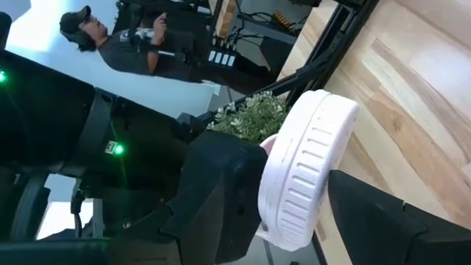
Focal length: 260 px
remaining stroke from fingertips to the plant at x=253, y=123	0.299 m
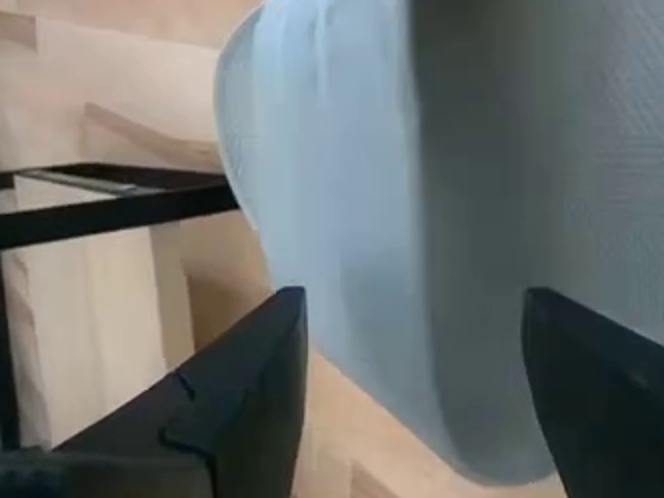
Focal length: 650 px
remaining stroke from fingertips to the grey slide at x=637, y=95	0.007 m
